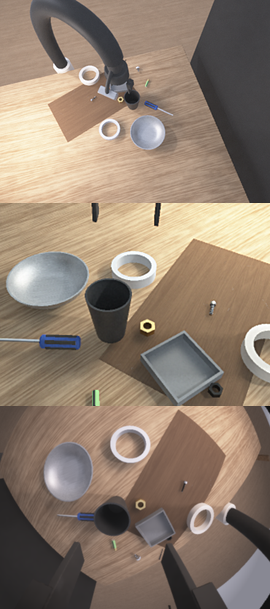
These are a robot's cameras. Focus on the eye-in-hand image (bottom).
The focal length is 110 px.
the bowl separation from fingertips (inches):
11
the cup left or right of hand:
left
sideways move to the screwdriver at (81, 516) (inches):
5 left
